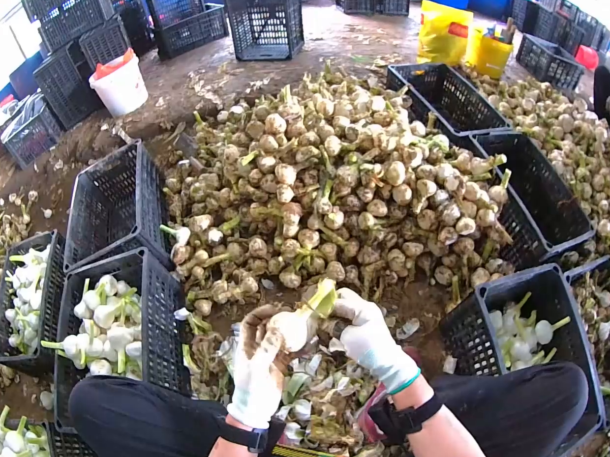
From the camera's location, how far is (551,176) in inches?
30.74

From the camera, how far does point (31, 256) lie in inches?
28.48

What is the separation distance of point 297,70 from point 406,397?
1343 millimetres

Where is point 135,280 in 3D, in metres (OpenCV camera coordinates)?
(-0.458, 0.131, 0.720)

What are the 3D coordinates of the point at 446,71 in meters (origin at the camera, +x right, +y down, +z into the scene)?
(0.603, -0.695, 1.082)

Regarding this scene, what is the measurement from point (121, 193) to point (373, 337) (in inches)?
42.42

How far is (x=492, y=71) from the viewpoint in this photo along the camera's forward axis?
4.105ft

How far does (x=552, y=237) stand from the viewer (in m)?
0.773

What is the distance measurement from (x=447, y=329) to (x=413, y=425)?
0.439 meters

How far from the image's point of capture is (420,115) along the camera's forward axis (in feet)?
3.214

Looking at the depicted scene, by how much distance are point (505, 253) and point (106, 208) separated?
4.689 feet

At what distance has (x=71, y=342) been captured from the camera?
1.753 ft

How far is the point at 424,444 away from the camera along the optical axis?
28.0 cm

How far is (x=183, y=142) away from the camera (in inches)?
41.61

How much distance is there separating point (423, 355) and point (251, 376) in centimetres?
51.4

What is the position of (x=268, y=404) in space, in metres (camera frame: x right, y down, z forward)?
(-0.048, 0.225, 0.341)

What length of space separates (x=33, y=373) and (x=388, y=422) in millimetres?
1123

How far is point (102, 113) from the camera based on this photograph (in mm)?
1270
